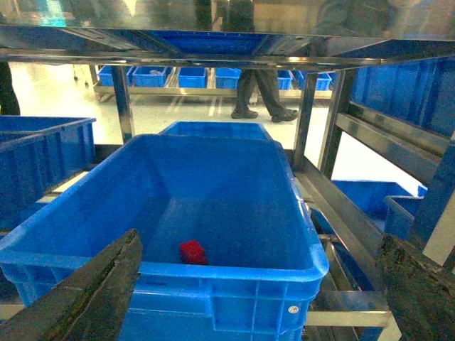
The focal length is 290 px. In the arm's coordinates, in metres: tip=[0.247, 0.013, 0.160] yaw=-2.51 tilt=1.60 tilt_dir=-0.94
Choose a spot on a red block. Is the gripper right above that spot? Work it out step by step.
Red block: at (193, 251)
Going straight down, the gripper lands: below the picture
Error right in the picture ≈ -0.072 m
Error up in the picture ≈ 0.289 m
Picture right, in the arm's axes = (cos(yaw), sin(yaw)) = (cos(-2.51), sin(-2.51)) = (-0.807, -0.590)
Picture up, in the arm's axes = (-sin(yaw), cos(yaw)) = (0.590, -0.807)
Move = error right * picture right + error up * picture up = -0.072 * (-0.807, -0.590) + 0.289 * (0.590, -0.807) = (0.229, -0.191) m
Goal = tip + move = (0.247, 0.013) + (0.229, -0.191) = (0.476, -0.178) m
Distance to move = sqrt(0.229^2 + (-0.191)^2) = 0.298 m
Lined up (within 0.02 m)? 0.298 >= 0.02, so no
